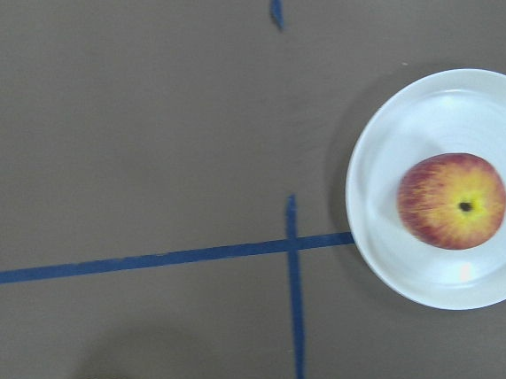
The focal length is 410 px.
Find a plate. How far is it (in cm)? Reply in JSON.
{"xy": [483, 113], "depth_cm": 33.6}
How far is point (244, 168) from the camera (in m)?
0.34
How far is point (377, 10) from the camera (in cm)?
34.2
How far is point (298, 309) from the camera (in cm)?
33.8
